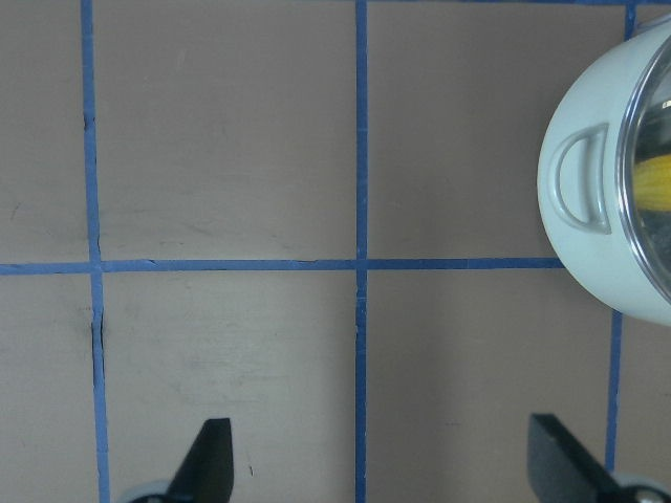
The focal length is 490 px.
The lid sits 0.362 m from the gripper's fingertips.
